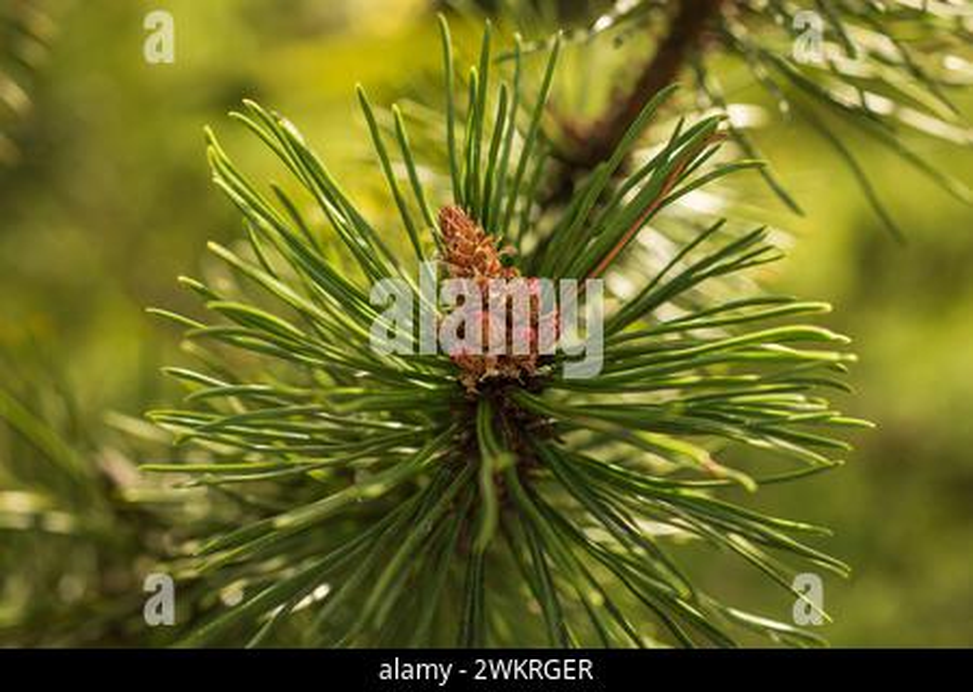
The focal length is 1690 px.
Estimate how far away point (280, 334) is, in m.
0.222
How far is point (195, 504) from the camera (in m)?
0.289
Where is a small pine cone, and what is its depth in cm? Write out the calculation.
Position in the image: (483, 269)
Edge pixels: (459, 208), (515, 379)
Size in the image = sqrt((515 - 459)**2 + (379 - 208)**2) = 180 px
Physical size ~ 2.4 cm
Distance = focal length * physical size / size in the image = 1690 * 2.4 / 180 = 22.5 cm
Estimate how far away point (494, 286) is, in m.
0.224
